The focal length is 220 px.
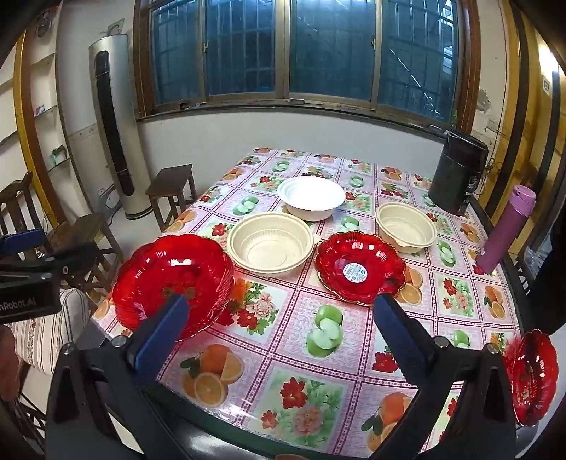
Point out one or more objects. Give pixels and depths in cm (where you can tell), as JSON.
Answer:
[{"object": "smaller red plate", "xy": [359, 270], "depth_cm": 35.9}, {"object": "pink flask", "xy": [506, 232]}, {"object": "cream bowl", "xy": [270, 242], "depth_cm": 41.8}, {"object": "white bowl", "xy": [311, 196], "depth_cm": 50.5}, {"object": "black cylindrical container", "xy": [456, 173], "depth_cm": 45.2}]

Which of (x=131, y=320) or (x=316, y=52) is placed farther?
(x=316, y=52)

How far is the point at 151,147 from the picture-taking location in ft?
5.59

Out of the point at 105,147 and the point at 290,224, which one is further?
the point at 105,147

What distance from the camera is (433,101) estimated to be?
40.07 inches

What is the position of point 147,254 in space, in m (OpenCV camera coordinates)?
(-0.236, 0.038, 0.333)

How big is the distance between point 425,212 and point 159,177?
1566mm

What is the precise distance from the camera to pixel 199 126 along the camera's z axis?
1480 millimetres

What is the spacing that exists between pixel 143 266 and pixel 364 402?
0.40m

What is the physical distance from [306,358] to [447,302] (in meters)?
0.28

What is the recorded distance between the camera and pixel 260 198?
540 mm

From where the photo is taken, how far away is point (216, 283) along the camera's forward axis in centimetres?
33.7

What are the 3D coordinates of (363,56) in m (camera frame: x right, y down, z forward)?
(0.532, -1.141, 0.975)

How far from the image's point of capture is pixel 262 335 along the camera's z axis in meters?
0.28

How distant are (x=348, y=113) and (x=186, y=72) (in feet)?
4.54

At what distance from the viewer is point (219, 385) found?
0.21 m

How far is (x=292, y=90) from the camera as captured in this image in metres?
1.29

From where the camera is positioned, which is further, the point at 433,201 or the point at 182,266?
the point at 433,201
